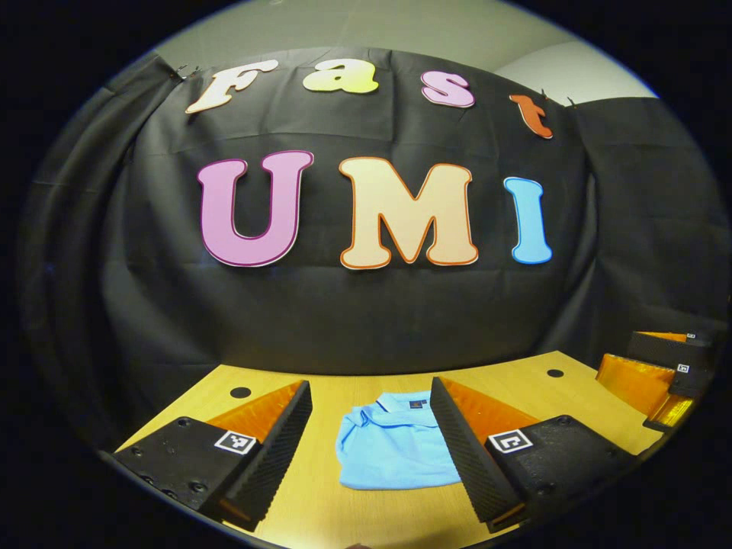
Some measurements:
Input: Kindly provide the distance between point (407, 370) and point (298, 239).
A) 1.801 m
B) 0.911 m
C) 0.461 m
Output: C
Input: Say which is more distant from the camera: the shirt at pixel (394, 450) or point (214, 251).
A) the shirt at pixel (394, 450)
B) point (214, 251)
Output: B
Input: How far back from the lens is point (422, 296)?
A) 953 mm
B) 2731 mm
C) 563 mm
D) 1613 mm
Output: C
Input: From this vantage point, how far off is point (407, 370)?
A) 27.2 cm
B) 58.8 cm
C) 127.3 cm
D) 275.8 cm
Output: B
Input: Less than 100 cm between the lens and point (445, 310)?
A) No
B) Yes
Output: B
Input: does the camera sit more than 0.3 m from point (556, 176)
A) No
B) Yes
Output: B
